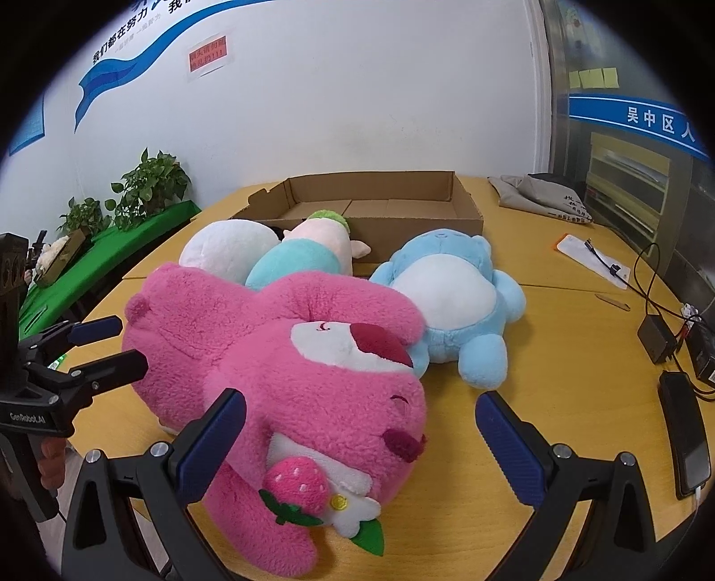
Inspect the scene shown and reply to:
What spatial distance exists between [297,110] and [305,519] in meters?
1.228

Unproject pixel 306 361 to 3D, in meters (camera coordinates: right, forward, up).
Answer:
(-0.030, 0.150, -0.030)

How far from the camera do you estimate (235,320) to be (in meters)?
0.186

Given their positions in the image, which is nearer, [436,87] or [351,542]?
[351,542]

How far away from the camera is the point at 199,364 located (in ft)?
0.532

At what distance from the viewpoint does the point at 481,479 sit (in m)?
0.174

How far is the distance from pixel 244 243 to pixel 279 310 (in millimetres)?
171

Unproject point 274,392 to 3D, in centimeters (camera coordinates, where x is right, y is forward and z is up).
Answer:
(-4.3, 13.1, -4.3)

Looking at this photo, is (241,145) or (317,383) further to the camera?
(241,145)

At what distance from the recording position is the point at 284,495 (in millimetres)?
89

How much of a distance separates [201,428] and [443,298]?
202mm

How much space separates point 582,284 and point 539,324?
173 millimetres

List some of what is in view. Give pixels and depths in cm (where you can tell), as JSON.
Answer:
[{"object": "grey cloth bag", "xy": [541, 197], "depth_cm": 61.6}, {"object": "blue plush", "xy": [452, 304], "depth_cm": 22.3}, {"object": "phone", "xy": [684, 443]}]

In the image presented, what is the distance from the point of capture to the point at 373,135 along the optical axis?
36.53 inches

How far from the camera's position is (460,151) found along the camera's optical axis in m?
0.906

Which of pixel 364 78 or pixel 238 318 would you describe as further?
pixel 364 78

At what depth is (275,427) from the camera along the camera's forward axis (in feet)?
0.391

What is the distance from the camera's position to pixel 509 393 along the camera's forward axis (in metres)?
0.235
